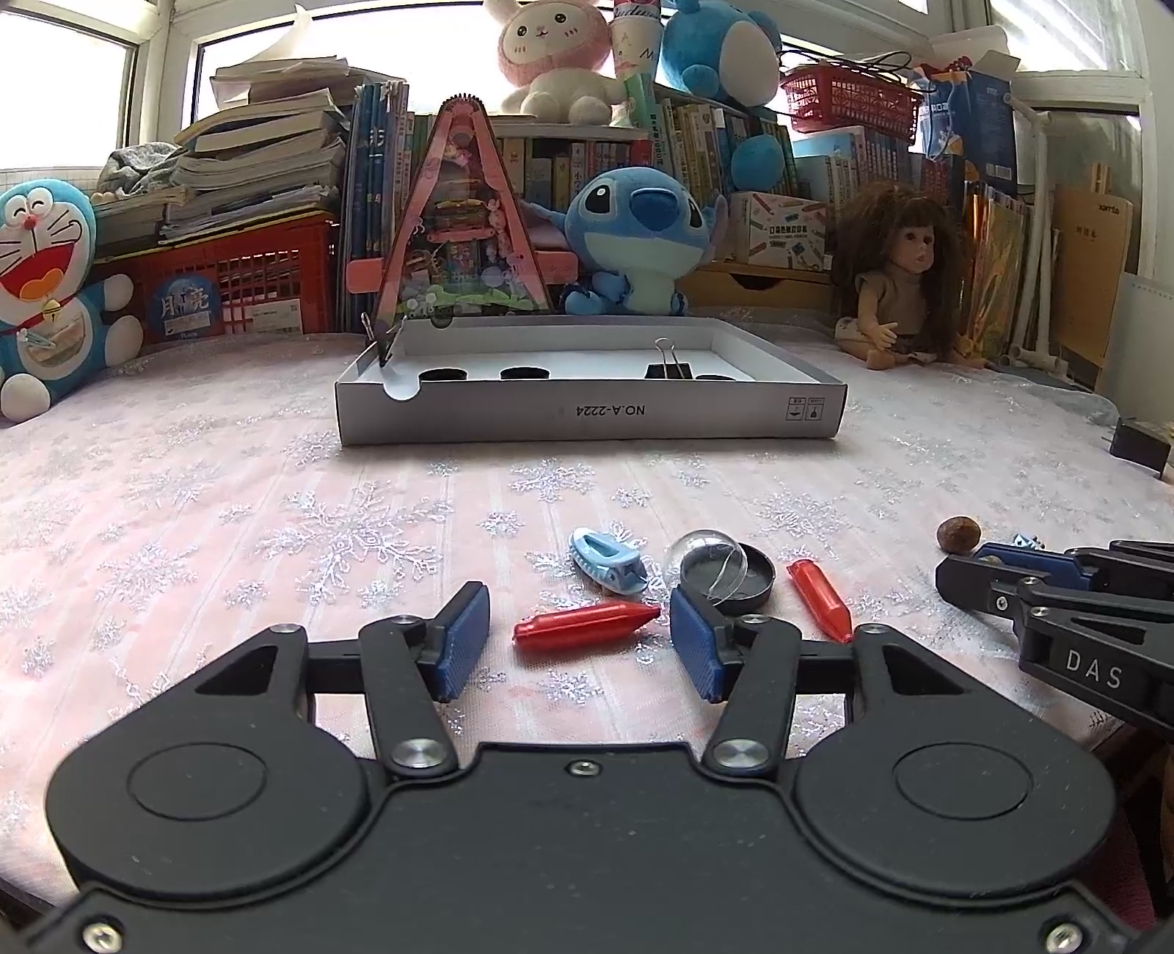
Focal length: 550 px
**Question:** The gripper's maximum opening is 3.8 cm. Is the blue clip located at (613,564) too wide to go between the fingers?
**Answer:** no

**Question:** Going by the picture alone, is the shallow white box located at (605,389) up or down from the blue clip? One word.
**Answer:** up

**Question:** With the camera as the reference point, is the blue clip farther or closer than the shallow white box located at (605,389)?
**Answer:** closer

